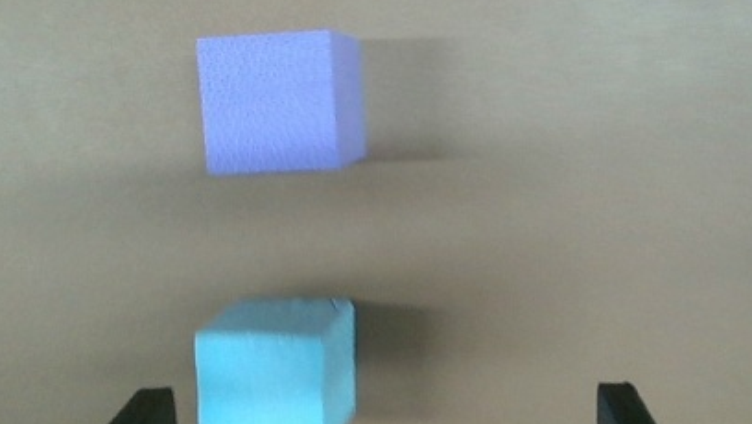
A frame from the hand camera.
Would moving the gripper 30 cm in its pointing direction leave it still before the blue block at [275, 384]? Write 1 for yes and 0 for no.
0
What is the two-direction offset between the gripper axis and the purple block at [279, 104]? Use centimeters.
5.5 cm to the left / 5.9 cm up
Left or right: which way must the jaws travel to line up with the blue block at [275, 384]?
Left
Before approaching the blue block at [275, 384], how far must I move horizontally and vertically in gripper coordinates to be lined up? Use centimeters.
5.4 cm to the left / 5.5 cm down
